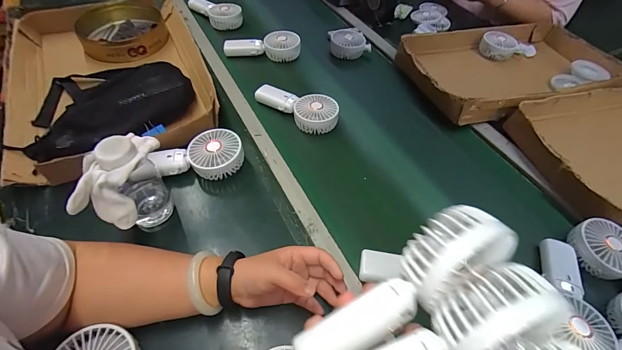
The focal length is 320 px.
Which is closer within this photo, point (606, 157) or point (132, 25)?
point (606, 157)

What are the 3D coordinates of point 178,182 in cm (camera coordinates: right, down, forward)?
(-22.0, 1.3, 53.1)

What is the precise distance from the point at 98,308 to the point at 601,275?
67.7 cm

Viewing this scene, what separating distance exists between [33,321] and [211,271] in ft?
0.537

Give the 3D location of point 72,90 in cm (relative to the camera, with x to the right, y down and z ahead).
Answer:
(-47.1, -16.8, 63.0)

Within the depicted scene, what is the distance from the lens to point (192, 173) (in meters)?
0.533

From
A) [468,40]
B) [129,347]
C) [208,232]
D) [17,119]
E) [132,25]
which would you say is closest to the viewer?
[129,347]

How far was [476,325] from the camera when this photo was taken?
0.202 metres

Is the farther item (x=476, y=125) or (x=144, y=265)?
(x=476, y=125)

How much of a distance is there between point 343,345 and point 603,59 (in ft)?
3.299

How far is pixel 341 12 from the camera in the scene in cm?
94.0

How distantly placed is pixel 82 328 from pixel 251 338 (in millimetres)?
183

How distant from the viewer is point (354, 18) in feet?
3.015

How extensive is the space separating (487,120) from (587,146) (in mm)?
215

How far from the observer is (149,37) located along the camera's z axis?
27.50 inches

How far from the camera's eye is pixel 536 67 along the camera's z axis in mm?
869

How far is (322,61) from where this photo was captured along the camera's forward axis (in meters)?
0.802

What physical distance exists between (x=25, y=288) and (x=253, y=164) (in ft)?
1.093

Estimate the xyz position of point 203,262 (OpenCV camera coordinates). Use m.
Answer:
(-0.131, 0.106, 0.388)

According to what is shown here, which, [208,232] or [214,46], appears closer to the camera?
[208,232]

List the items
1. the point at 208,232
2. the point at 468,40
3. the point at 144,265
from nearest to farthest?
the point at 144,265 < the point at 208,232 < the point at 468,40

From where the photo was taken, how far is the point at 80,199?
0.347 m

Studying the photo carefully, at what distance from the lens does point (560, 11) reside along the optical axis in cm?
94.2
